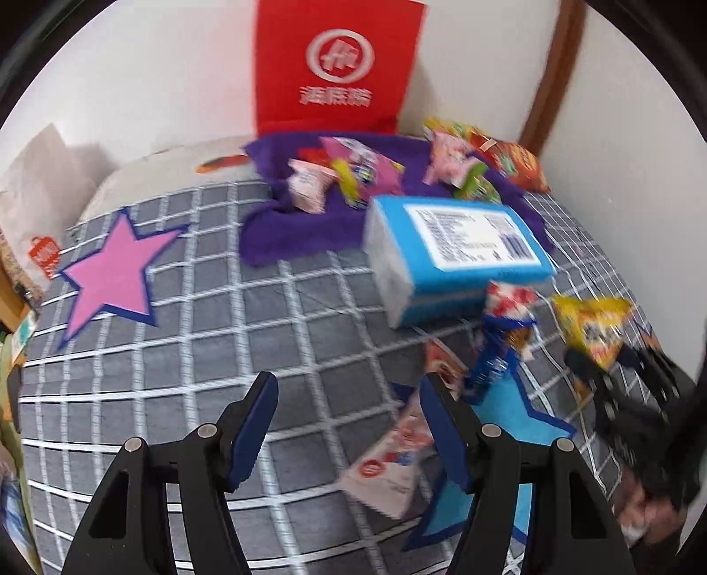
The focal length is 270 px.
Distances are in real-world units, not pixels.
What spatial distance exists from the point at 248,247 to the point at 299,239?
0.04 m

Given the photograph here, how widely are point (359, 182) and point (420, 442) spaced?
0.21m

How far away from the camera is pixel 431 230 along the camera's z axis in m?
0.18

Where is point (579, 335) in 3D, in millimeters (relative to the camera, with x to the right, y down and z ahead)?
(173, 22, 147)

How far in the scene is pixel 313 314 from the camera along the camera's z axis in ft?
0.65

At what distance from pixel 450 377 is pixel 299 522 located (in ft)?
0.45

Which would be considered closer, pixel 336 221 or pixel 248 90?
pixel 336 221

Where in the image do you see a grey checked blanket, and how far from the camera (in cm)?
(185,354), 16.3 cm

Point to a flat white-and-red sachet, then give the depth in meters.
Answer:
[393,460], 0.139 meters

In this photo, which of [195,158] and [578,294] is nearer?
[578,294]

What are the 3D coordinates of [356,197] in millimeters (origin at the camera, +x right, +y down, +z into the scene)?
(8, -102, 239)

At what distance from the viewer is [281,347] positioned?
0.18 m

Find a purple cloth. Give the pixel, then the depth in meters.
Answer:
(282, 229), 0.206 meters

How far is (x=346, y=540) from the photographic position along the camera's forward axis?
109 millimetres

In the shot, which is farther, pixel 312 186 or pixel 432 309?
pixel 312 186

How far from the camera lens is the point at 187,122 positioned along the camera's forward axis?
0.33m

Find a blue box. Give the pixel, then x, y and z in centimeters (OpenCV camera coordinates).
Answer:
[455, 251], at (7.3, -3.7, 17.3)

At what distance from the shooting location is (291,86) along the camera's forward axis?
0.27 meters

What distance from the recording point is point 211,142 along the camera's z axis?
0.36m

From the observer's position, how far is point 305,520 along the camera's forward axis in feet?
0.38

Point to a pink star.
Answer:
[113, 276]

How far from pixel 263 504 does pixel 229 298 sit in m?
0.15
